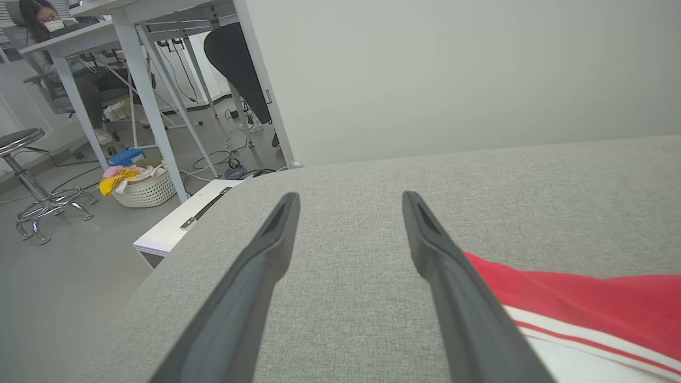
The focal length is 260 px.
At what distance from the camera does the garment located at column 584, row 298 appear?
180 mm
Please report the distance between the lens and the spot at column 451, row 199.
314 mm
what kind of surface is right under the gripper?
grey fabric-like surface
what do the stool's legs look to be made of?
shiny metal, probably chrome
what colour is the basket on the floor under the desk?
off-white
